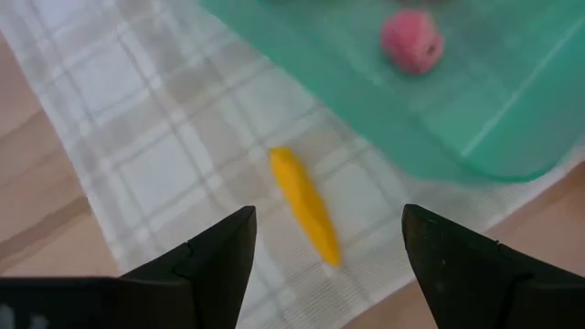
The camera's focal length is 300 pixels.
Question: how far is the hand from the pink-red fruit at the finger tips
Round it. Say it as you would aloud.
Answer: ten centimetres

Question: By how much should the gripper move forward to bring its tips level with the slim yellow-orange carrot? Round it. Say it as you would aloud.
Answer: four centimetres

